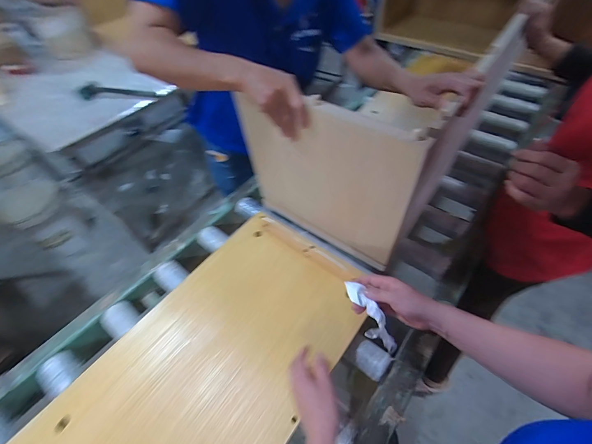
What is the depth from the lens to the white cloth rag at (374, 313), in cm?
50.5
